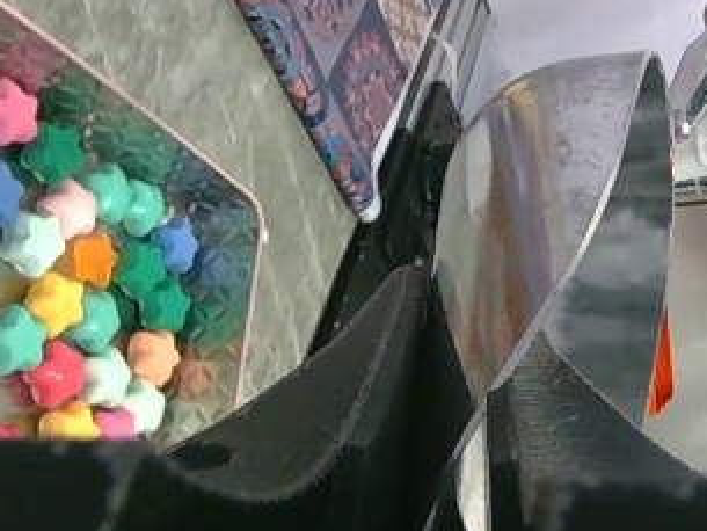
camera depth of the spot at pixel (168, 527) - 4.6 cm
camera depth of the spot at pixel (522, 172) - 13.1 cm
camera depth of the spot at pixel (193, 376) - 40.6 cm
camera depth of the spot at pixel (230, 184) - 40.0 cm
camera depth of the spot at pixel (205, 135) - 46.7 cm
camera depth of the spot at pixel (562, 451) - 7.8 cm
